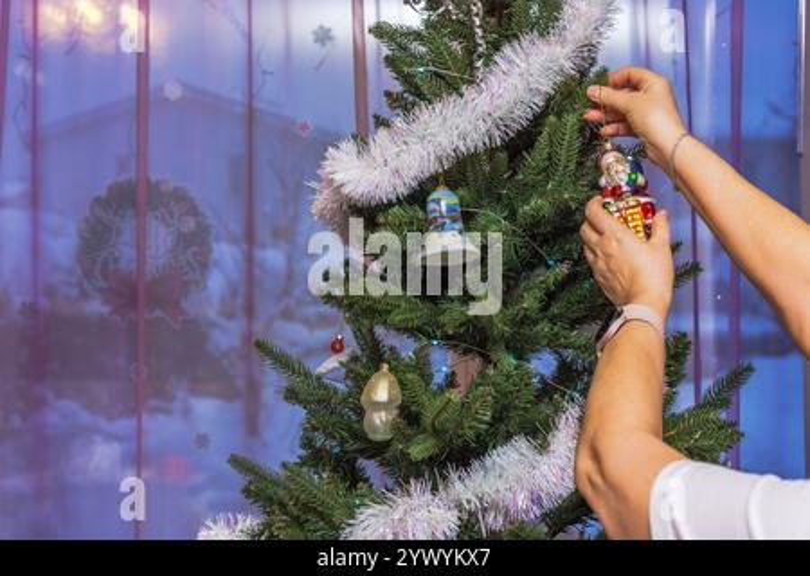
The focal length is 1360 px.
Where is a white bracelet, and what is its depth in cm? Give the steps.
Pixel: (629, 317)
Edges: (596, 344), (657, 314)
Size in pixels = √((657 − 596)² + (344 − 314)²) = 68 px
Real size ≈ 6.9 cm
Depth = focal length × real size ÷ size in pixels = 1360 × 6.9 ÷ 68 = 138.0 cm
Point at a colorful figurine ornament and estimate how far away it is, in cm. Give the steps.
Pixel: (627, 191)
Edges: (605, 143), (647, 238)
Size in pixels = √((647 − 605)² + (238 − 143)²) = 104 px
Real size ≈ 11.3 cm
Depth = focal length × real size ÷ size in pixels = 1360 × 11.3 ÷ 104 = 147.8 cm
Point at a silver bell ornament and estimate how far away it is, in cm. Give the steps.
Pixel: (447, 231)
Edges: (440, 186), (450, 261)
Size in pixels = √((450 − 440)² + (261 − 186)²) = 76 px
Real size ≈ 8.4 cm
Depth = focal length × real size ÷ size in pixels = 1360 × 8.4 ÷ 76 = 150.3 cm
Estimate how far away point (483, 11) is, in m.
1.64
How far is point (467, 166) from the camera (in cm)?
155.0
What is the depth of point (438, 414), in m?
1.42
